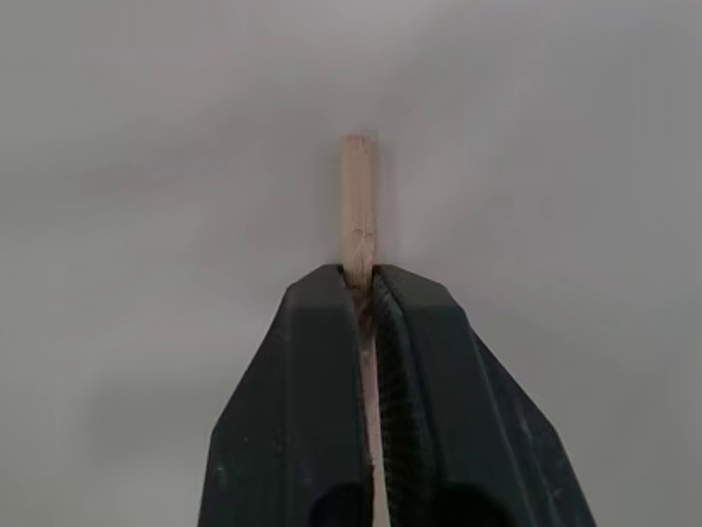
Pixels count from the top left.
How far is the point at (x=175, y=143) from me, looking through this camera?
=> That's 10.3 cm.
Which has the larger depth value, the point at (x=515, y=216) or the point at (x=554, y=452)?
=> The point at (x=515, y=216), it's more distant.
So how far away from us is the point at (x=489, y=384) in this picture?
=> About 7.0 cm from the camera.
From the camera, how far is the point at (x=298, y=334)?
=> Maybe 7.3 cm.
How far is it from the point at (x=150, y=229) over to the point at (x=298, y=334)?
=> ~4.2 cm
Camera distance of the point at (x=133, y=297)?
=> The camera is 10.5 cm from the point at (x=133, y=297).
